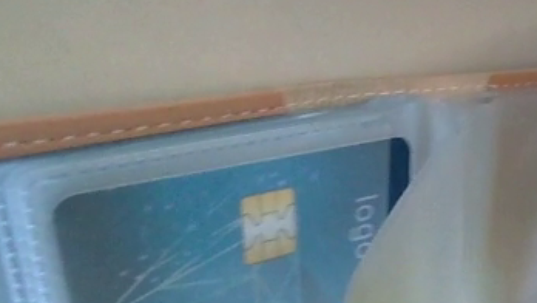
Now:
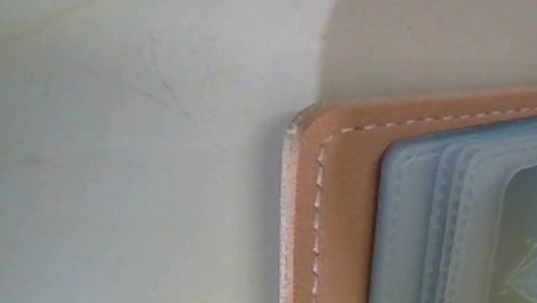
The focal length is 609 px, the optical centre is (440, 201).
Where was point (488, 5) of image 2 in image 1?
[69, 5]
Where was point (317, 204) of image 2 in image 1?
out of view
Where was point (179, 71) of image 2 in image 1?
out of view
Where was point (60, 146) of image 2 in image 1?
out of view
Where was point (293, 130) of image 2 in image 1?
out of view
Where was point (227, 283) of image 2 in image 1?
out of view
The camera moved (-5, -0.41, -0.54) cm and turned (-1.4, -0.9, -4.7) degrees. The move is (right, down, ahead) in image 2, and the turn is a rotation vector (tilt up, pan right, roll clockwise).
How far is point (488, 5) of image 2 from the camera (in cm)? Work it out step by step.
In image 1: (69, 5)
Lens distortion: too large to triangulate
Depth by eye ~ 8.1 cm
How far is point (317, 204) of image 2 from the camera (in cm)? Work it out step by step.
In image 1: out of view, so can't triangulate
Depth by eye ~ 7.2 cm
